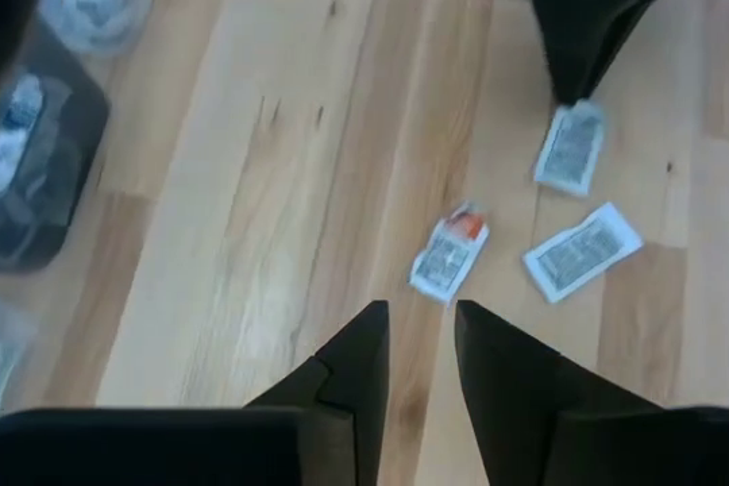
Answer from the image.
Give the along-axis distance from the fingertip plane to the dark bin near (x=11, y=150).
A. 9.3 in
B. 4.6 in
B. 4.6 in
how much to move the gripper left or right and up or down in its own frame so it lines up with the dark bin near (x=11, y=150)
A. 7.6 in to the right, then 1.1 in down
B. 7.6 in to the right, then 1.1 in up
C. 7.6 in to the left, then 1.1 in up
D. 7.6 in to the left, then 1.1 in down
C. 7.6 in to the left, then 1.1 in up
